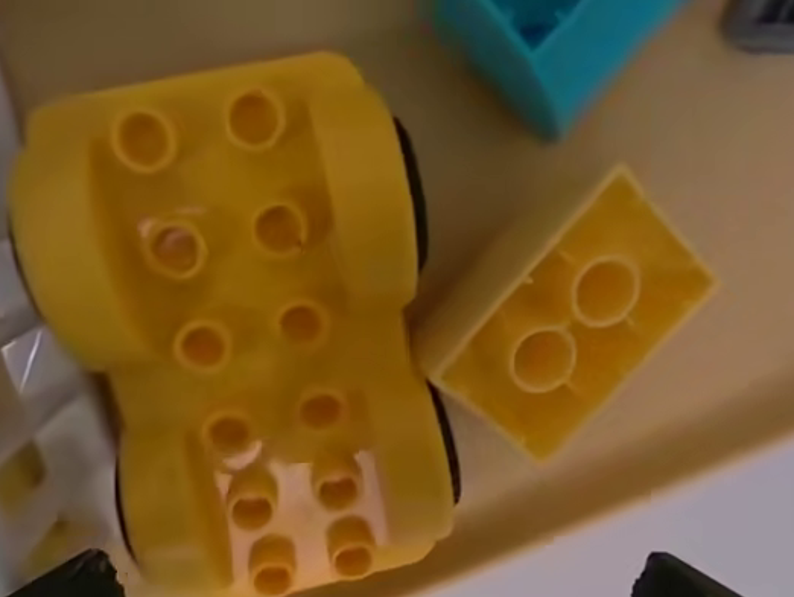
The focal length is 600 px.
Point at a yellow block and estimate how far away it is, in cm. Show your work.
Pixel: (569, 314)
Opposite edges: (469, 405), (657, 212)
Apparent span = sqrt((657 - 469)^2 + (405 - 212)^2) = 269 px
Physical span: about 4.7 cm
Distance = focal length * physical span / apparent span = 600 * 4.7 / 269 = 10.5 cm
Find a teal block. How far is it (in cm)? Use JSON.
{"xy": [551, 52], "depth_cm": 9.2}
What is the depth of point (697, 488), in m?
0.154
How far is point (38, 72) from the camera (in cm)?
10.0
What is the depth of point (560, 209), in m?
0.107
